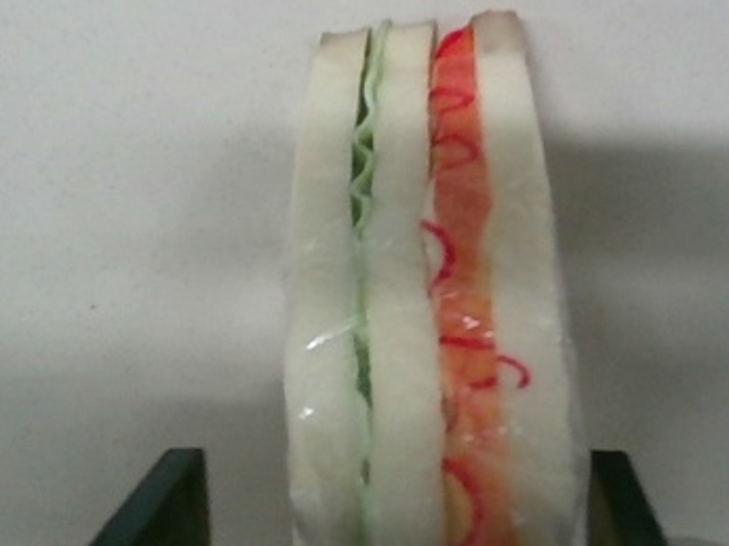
With respect to the gripper, is the tray at <36, 13> located on the left or on the right?
=> left
The sandwich at <426, 369>: lateral and vertical shift needed to align the TCP (mm)? Just the number. Use signs: + is left and down.
=> [-6, -30]
From the tips of the fingers, how far forward along the approach axis is the tray at <36, 13> (mm)? Just the number.
=> 39
State the up/down offset of the tray at <36, 13> from the gripper's pointing line in the gripper's frame. (in mm) Just the number. Count down as positive.
=> -93
